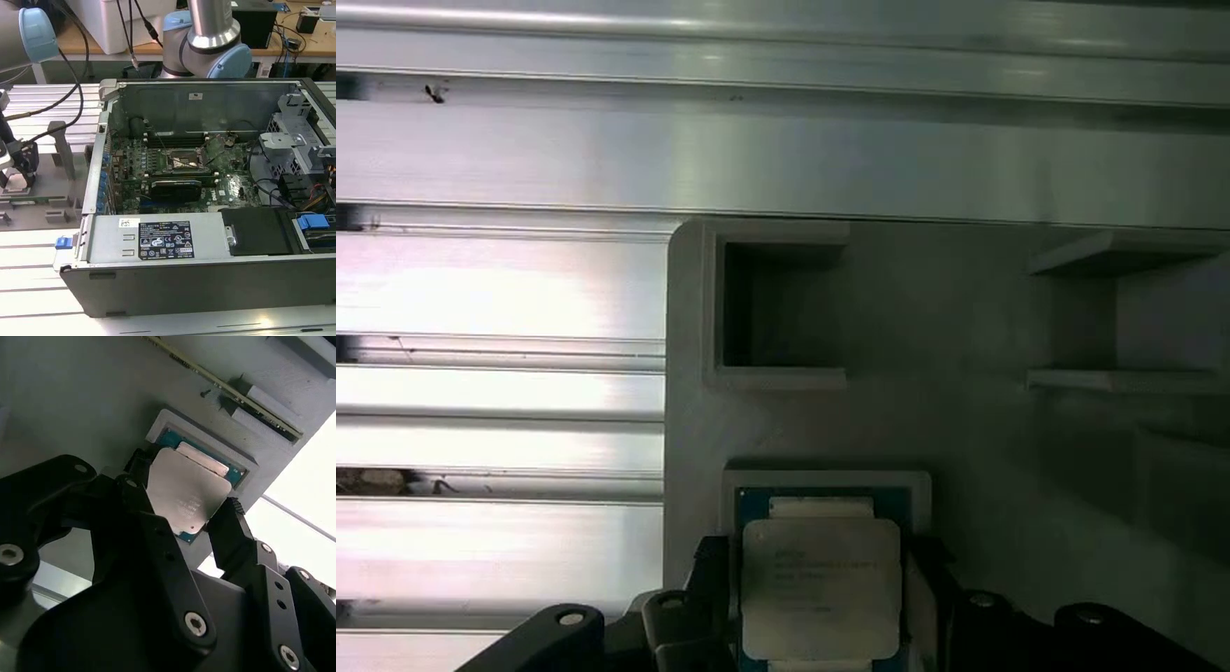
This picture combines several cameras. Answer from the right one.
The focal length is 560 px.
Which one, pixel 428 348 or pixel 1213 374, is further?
pixel 428 348

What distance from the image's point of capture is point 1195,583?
16.4cm

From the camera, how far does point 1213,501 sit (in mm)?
141

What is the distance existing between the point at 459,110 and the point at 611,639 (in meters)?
0.153

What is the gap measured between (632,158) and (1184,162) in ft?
0.553

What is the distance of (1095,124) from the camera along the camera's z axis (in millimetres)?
169

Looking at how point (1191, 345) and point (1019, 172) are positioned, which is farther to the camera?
point (1019, 172)

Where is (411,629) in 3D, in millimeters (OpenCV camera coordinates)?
(-111, 85, 164)

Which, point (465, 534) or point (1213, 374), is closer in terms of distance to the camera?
point (1213, 374)

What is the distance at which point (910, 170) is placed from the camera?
0.166 m

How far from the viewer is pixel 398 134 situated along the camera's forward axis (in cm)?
16.3

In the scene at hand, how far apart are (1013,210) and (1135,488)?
9.1cm

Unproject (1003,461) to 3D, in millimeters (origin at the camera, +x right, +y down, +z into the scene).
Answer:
(66, 34, 162)

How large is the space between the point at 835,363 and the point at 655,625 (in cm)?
8.4

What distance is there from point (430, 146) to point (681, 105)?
2.99 inches

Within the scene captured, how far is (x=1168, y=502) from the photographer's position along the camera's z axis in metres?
0.155

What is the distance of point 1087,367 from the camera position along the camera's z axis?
0.533 feet

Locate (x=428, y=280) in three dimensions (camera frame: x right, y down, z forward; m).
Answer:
(-0.105, -0.019, 0.164)

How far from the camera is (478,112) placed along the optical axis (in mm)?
164

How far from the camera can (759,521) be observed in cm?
14.7

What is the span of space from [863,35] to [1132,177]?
0.305ft
